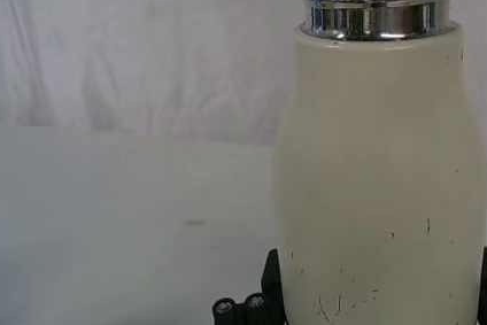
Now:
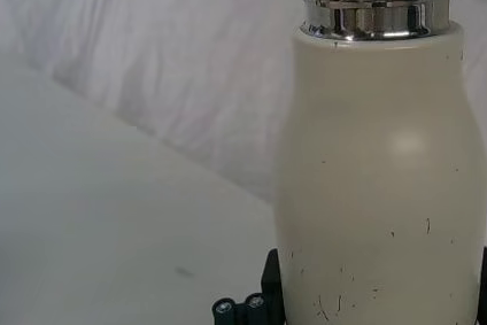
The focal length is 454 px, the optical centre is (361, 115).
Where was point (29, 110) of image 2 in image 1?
[1, 155]
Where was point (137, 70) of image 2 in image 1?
[90, 82]
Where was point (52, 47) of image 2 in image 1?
[4, 98]
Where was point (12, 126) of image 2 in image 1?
out of view
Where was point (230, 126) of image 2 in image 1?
[198, 95]
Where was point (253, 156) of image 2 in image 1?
[231, 113]
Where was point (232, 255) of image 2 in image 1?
[237, 194]
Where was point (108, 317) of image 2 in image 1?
[132, 277]
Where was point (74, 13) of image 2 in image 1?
[6, 56]
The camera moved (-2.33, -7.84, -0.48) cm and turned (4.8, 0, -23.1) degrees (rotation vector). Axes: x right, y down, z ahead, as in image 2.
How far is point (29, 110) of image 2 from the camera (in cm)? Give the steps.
Same point in image 1: (1, 155)
Lens distortion: too large to triangulate
Depth by eye ~ 55.8 cm
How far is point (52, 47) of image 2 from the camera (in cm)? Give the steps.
Same point in image 1: (4, 98)
Lens distortion: too large to triangulate
Depth by eye ~ 71.4 cm
